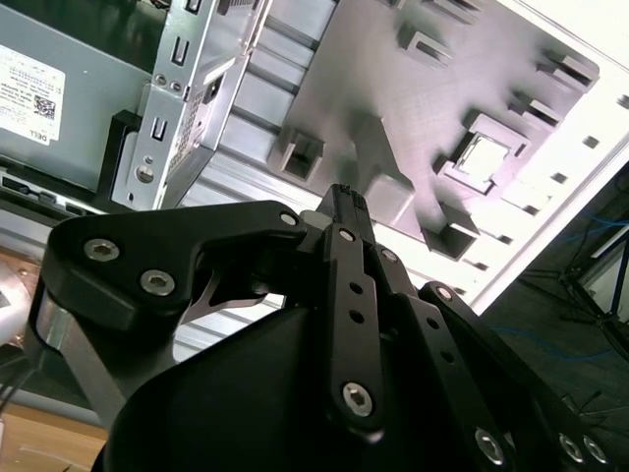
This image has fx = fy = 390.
Input: How far into the scene is the surface at (562, 389), counting from the camera? In cm, please.
Output: Approximately 182.3 cm.
Input: Would you say the ribbed silvery metal table located at (565, 167) or the surface at (481, 291) is farther from the camera?
Output: The surface at (481, 291).
Input: Which is the more distant of the surface at (611, 439) and the surface at (102, 294)?
Output: The surface at (611, 439).
Input: Please report how much more distance separates the camera from the surface at (496, 256) than from the surface at (48, 111). In cm, please.
Output: Approximately 22.9 cm.
Input: Need depth of the surface at (552, 276) from the camera. In cm, please.
Output: Approximately 143.5 cm.
Input: What's the length of the vector from the surface at (48, 111) to the ribbed silvery metal table located at (565, 167)? In cm, please.
Output: Approximately 41.4 cm.
